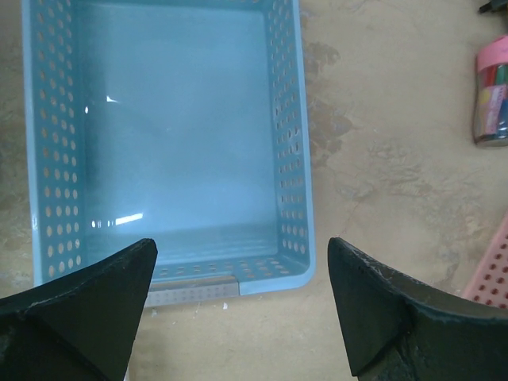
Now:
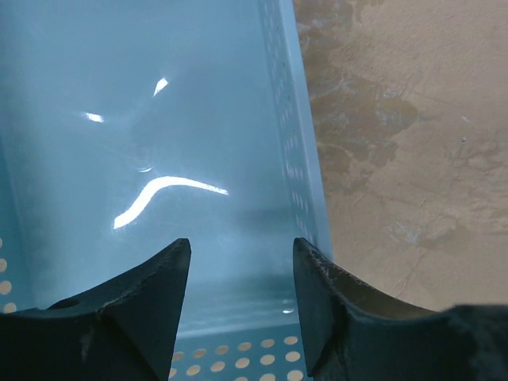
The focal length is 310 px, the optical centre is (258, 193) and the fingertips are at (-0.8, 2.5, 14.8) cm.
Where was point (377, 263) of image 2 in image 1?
[332, 210]
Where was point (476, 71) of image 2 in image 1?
[379, 105]
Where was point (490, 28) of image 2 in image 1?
[385, 86]
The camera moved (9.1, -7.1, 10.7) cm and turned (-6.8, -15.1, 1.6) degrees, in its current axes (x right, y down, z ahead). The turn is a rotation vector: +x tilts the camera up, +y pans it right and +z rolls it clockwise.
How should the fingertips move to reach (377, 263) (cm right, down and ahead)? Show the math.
Same point in image 1: (332, 210)
Lens distortion: small
Corrected for the turn = (332, 210) rotated by (6.8, 15.1, -1.6) degrees = (427, 169)
Shift in y = 169 - 263 = -94 px
Pixels from centre = 169 - 193 = -24 px
Depth = (focal length * move down - pixels from centre * move ahead) / shift = (310 * (-7.1) - (-24) * 10.7) / (-94) = (-2201 - (-256.8)) / (-94) = -1944.2 / (-94) = 20.7 cm
Right of the camera = (x - centre x) * depth / focal length = (377 - 258) * 20.7 / 310 = 7.9 cm
Down from the camera = (y - centre y) * depth / focal length = (263 - 193) * 20.7 / 310 = 4.7 cm
From the fingertips = (right, down, depth) - fingertips = (7.9, 4.7, 20.7) - (-0.8, 2.5, 14.8) = (8.7, 2.2, 5.9) cm
Between the fingers? no
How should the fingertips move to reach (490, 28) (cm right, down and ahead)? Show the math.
Same point in image 1: (385, 86)
Lens distortion: small
Corrected for the turn = (385, 86) rotated by (6.8, 15.1, -1.6) degrees = (502, 14)
Shift in y = 14 - 28 = -14 px
Pixels from centre = 14 - 193 = -179 px
Depth = (focal length * move down - pixels from centre * move ahead) / shift = (310 * (-7.1) - (-179) * 10.7) / (-14) = (-2201 - (-1915.3)) / (-14) = -285.7 / (-14) = 20.4 cm
Right of the camera ~ 15.5 cm
Down from the camera ~ -10.9 cm
From the fingertips = (right, down, depth) - fingertips = (15.5, -10.9, 20.4) - (-0.8, 2.5, 14.8) = (16.3, -13.4, 5.6) cm
Between the fingers? no
